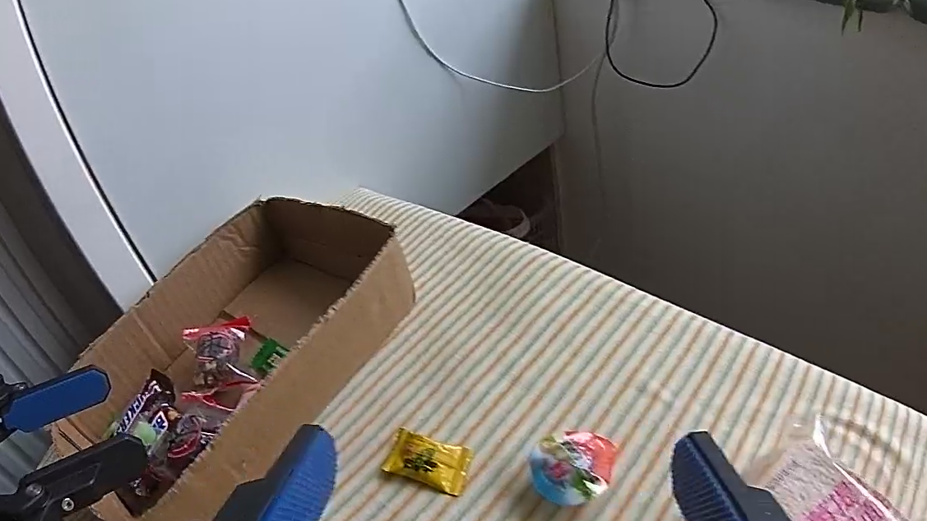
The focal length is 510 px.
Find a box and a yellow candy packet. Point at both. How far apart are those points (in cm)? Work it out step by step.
Box: at (321, 280), depth ≈ 38.6 cm
Yellow candy packet: at (439, 465), depth ≈ 25.7 cm
Offset across the image ≈ 15.1 cm
Depth offset = 38.6 − 25.7 = 12.9 cm
Total distance = √(offset across the image² + depth offset²) = √(15.1² + 12.9²) = 19.9 cm
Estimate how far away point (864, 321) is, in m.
0.570
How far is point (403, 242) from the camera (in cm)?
41.2
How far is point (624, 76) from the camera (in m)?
0.627
